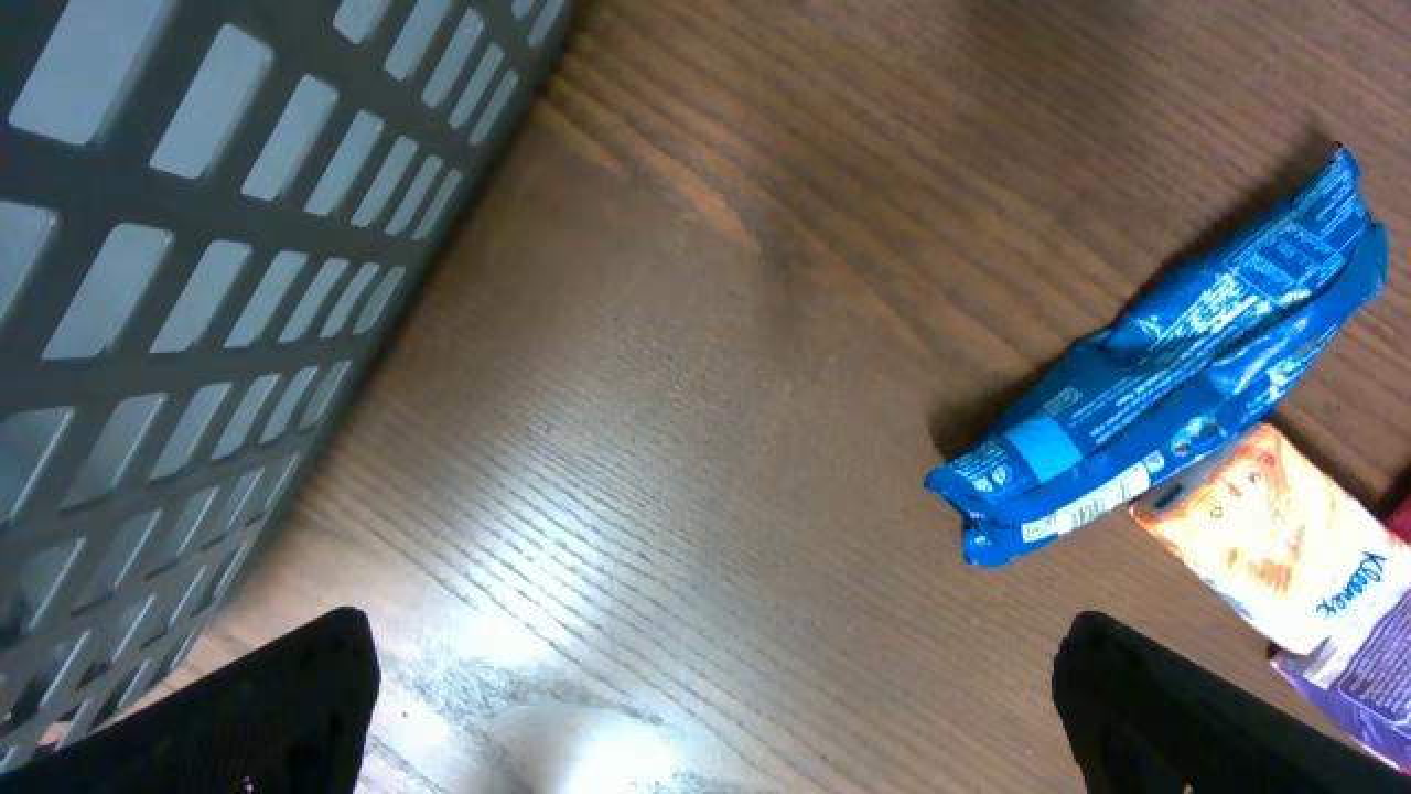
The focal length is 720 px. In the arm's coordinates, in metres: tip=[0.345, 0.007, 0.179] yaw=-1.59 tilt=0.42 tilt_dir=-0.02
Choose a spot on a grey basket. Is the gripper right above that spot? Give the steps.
Grey basket: at (252, 142)
Going straight down, the gripper lands at: (709, 463)
Offset right in the picture ≈ -0.086 m
Offset up in the picture ≈ 0.079 m
Picture right, in the arm's axes = (cos(yaw), sin(yaw)) = (cos(-1.59), sin(-1.59)) = (-0.019, -1.000)
Picture up, in the arm's axes = (-sin(yaw), cos(yaw)) = (1.000, -0.019)
Move = offset right * picture right + offset up * picture up = -0.086 * (-0.019, -1.000) + 0.079 * (1.000, -0.019) = (0.081, 0.084) m
Goal = tip + move = (0.345, 0.007) + (0.081, 0.084) = (0.426, 0.091) m
Distance to move = sqrt(0.081^2 + 0.084^2) = 0.117 m
Lined up (within 0.02 m)? 0.117 >= 0.02, so no
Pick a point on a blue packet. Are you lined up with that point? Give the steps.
Blue packet: at (1158, 389)
Going straight down, the gripper lands at: (709, 463)
Offset right in the picture ≈ 0.160 m
Offset up in the picture ≈ 0.031 m
Picture right, in the arm's axes = (cos(yaw), sin(yaw)) = (cos(-1.59), sin(-1.59)) = (-0.019, -1.000)
Picture up, in the arm's axes = (-sin(yaw), cos(yaw)) = (1.000, -0.019)
Move = offset right * picture right + offset up * picture up = 0.160 * (-0.019, -1.000) + 0.031 * (1.000, -0.019) = (0.028, -0.161) m
Goal = tip + move = (0.345, 0.007) + (0.028, -0.161) = (0.373, -0.154) m
Distance to move = sqrt(0.028^2 + (-0.161)^2) = 0.163 m
Lined up (within 0.02 m)? 0.163 >= 0.02, so no
